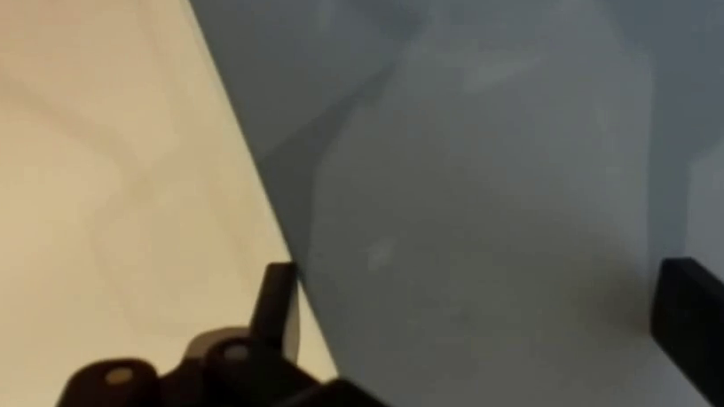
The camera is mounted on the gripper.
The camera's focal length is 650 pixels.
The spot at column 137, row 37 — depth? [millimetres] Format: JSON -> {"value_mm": 1051}
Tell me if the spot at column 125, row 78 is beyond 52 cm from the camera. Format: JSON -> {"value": true}
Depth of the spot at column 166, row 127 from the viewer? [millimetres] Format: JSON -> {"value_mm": 1039}
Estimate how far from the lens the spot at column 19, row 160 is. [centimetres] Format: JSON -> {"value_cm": 128.4}
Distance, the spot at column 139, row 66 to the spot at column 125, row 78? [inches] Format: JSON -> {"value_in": 1.6}
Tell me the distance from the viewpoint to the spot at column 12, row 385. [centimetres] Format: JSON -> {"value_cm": 141.9}
